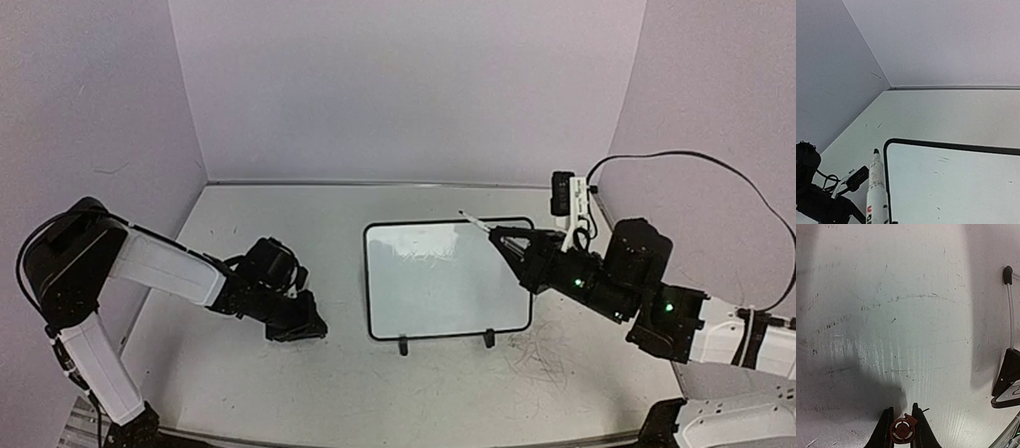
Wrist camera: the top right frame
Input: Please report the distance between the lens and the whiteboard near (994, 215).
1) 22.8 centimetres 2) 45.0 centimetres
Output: 1
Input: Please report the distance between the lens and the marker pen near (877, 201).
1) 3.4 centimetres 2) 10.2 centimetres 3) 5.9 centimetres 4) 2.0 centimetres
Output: 2
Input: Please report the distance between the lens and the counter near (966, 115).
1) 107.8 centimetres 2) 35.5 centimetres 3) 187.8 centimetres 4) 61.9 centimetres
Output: 4
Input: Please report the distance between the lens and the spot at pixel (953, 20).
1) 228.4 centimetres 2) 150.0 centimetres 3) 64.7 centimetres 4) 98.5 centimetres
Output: 3
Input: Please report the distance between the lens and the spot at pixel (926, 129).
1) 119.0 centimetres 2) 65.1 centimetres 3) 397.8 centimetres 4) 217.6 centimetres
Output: 2
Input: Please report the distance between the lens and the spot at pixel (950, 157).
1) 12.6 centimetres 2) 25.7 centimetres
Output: 2
